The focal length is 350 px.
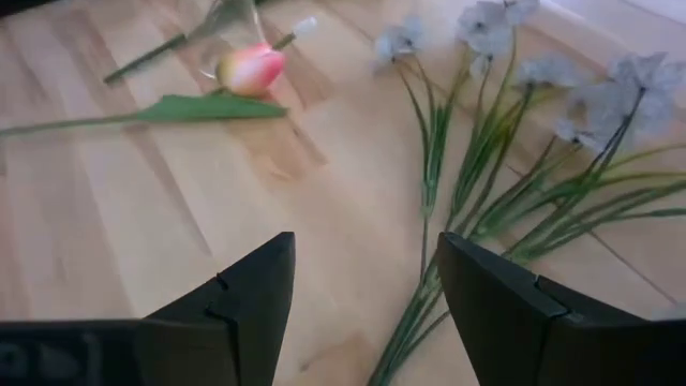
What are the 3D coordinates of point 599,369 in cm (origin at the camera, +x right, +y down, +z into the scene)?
(3.6, 2.5, 4.8)

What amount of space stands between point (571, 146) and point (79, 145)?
0.328 m

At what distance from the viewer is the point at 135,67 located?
0.926 ft

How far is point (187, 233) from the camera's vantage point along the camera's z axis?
199 mm

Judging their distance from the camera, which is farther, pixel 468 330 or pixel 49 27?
pixel 49 27

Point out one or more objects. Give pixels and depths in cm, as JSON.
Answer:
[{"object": "white-blossom spray", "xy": [504, 139], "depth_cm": 22.7}, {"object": "pink tulip", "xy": [252, 70], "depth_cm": 23.3}]

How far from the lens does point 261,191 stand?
0.212m

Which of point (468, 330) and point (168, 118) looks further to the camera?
point (168, 118)

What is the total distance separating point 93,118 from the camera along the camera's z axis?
252 mm

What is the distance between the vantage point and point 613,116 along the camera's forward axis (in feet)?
0.755

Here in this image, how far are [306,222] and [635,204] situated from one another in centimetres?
18.9

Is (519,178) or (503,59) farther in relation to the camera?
(503,59)

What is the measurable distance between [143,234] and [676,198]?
30.7 cm

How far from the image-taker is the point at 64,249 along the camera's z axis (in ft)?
0.643

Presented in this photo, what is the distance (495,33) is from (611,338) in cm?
30.0

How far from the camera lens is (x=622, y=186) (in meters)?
0.204

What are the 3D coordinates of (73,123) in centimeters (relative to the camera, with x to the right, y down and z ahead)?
(-19.3, -4.7, 25.0)

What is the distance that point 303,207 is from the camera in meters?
0.205
